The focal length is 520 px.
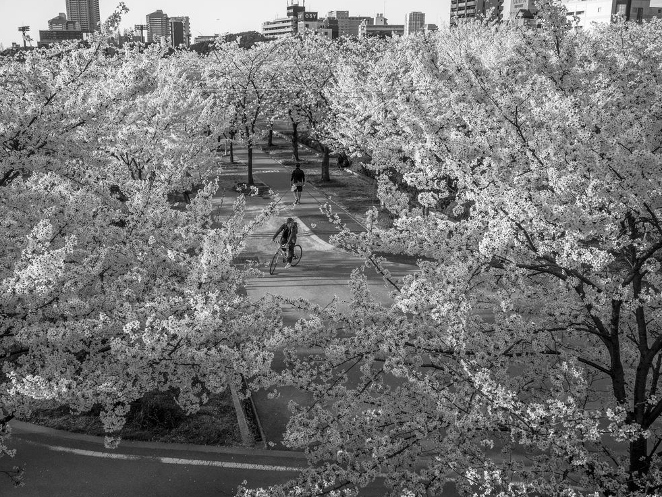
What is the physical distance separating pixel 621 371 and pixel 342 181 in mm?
23523

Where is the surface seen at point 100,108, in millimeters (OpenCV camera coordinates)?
(-3913, -2381, 8528)

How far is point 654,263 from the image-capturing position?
6309 mm

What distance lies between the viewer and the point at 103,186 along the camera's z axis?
9.68 metres

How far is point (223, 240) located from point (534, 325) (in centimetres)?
417

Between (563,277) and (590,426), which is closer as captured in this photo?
(590,426)

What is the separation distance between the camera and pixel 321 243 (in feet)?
64.0

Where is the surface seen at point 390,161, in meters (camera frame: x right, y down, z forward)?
(1.82, -2.69, 16.05)

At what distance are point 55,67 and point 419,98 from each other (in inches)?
578

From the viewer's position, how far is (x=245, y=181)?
28.7 metres

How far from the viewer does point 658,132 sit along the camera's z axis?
25.6 ft

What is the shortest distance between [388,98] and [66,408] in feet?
49.2

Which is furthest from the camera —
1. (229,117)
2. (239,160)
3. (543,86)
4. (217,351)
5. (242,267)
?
(239,160)

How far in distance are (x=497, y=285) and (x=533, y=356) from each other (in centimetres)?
109

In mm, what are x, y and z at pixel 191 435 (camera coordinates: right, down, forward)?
(-2579, 3431, 9502)

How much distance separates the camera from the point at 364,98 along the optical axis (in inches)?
793

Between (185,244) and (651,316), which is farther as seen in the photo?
(185,244)

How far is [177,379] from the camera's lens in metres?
6.07

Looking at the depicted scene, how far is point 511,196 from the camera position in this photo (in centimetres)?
614

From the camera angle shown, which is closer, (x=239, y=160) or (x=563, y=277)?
(x=563, y=277)

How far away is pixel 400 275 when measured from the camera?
16259 mm

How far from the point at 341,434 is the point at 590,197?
391cm

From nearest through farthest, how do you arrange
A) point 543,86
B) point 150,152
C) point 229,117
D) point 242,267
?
1. point 543,86
2. point 150,152
3. point 242,267
4. point 229,117
